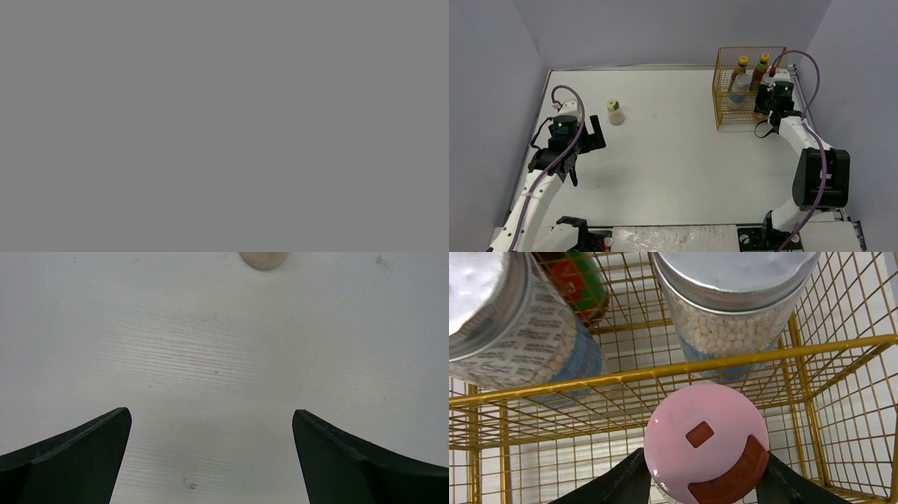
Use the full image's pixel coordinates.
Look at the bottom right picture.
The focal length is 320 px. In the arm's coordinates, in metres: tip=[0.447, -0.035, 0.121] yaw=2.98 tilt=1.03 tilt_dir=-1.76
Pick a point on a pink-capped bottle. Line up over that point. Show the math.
Pink-capped bottle: at (704, 441)
Where the gripper would land: (702, 455)
Gap right in the image: about 0.000 m
Gap up in the image: about 0.004 m
Image right, in the arm's axes = (cos(yaw), sin(yaw)) = (cos(2.98), sin(2.98)) = (-0.987, 0.161)
Image up, in the arm's axes = (-sin(yaw), cos(yaw)) = (-0.161, -0.987)
Move = gap right * image right + gap up * image up = 0.000 * (-0.987, 0.161) + 0.004 * (-0.161, -0.987) = (-0.001, -0.004) m
Goal = tip + move = (0.447, -0.035) + (-0.001, -0.004) = (0.446, -0.039) m
Length of the move = sqrt((-0.001)^2 + (-0.004)^2) = 0.004 m
Lined up before the move (within 0.02 m)? 0.004 < 0.02, so yes
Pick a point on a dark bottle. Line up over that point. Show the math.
Dark bottle: at (570, 269)
Where the gripper would land: (702, 455)
Gap right in the image: about -0.074 m
Gap up in the image: about 0.105 m
Image right, in the arm's axes = (cos(yaw), sin(yaw)) = (cos(2.98), sin(2.98)) = (-0.987, 0.161)
Image up, in the arm's axes = (-sin(yaw), cos(yaw)) = (-0.161, -0.987)
Move = gap right * image right + gap up * image up = -0.074 * (-0.987, 0.161) + 0.105 * (-0.161, -0.987) = (0.056, -0.116) m
Goal = tip + move = (0.447, -0.035) + (0.056, -0.116) = (0.503, -0.151) m
Length of the move = sqrt(0.056^2 + (-0.116)^2) = 0.129 m
Lined up before the move (within 0.02 m)? 0.129 >= 0.02, so no
